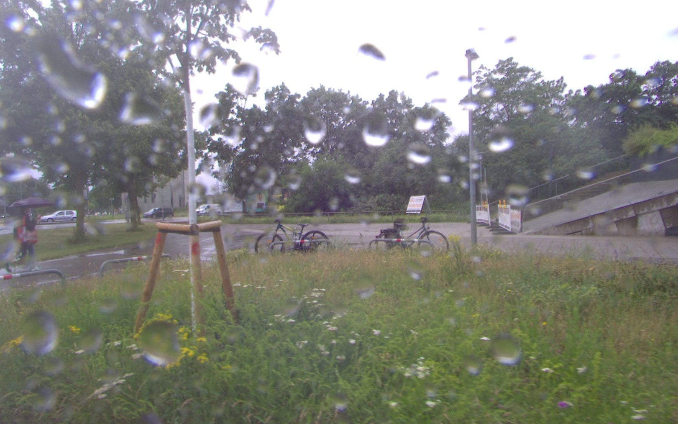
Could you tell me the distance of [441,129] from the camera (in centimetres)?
4429

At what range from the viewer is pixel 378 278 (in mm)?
6441

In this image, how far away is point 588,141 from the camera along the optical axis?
35541 millimetres

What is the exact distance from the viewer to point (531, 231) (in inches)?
649

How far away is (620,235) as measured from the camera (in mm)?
13786

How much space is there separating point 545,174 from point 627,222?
25990mm

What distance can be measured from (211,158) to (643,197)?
138ft

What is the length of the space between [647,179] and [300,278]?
43.4ft

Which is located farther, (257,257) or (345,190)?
(345,190)

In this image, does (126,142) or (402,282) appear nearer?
(402,282)

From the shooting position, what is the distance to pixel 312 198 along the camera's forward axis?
139ft

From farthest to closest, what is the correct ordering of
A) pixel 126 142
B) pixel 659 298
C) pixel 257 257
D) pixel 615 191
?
pixel 126 142 → pixel 615 191 → pixel 257 257 → pixel 659 298

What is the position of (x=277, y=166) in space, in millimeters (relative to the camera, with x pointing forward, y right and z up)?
(53520, -8014, 5738)

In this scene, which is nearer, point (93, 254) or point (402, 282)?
point (402, 282)

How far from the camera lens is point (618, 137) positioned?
35.5 metres

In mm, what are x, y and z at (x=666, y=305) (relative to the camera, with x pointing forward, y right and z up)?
(4602, 3648, -997)

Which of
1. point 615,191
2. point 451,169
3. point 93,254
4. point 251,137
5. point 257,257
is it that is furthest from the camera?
point 251,137

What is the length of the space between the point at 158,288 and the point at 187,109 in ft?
10.9

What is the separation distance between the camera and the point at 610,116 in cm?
3484

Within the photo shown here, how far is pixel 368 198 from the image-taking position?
4323 cm

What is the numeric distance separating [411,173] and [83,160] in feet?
106

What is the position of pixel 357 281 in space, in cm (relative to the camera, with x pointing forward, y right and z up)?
(639, 29, -104)

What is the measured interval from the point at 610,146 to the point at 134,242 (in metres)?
38.0
